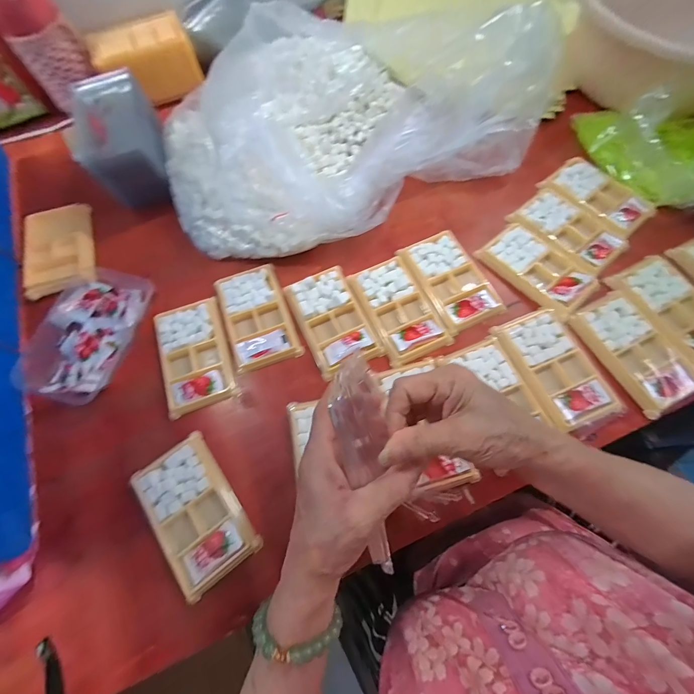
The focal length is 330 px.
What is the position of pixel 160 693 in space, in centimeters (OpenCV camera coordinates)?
(-36.8, 68.6, 64.6)

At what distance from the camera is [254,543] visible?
1.046 feet

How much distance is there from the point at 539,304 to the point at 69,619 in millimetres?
594

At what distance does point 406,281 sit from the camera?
0.413 m

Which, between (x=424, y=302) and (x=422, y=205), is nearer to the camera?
(x=424, y=302)

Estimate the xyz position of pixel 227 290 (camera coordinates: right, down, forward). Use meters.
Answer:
(-0.152, -0.071, 0.415)

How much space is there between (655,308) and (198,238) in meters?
0.587

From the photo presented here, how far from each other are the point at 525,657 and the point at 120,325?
0.500 metres

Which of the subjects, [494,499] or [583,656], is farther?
[494,499]

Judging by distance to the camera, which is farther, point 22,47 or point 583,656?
point 22,47

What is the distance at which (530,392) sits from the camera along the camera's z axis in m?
0.361

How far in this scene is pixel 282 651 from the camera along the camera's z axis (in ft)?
0.690

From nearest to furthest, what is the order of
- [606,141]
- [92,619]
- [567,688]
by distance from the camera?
[567,688], [92,619], [606,141]

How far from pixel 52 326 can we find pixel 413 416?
0.460m

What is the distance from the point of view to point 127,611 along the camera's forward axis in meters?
0.308

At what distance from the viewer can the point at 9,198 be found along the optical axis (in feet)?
1.626

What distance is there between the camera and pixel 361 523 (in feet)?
0.658

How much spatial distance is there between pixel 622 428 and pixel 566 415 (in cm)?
6.5

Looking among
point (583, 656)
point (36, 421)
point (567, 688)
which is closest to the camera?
point (567, 688)

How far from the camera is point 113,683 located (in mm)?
291

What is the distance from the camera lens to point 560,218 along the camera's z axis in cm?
44.6

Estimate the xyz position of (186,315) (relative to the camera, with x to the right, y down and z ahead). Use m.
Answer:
(-0.200, -0.039, 0.407)

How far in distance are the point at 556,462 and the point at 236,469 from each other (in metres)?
0.295
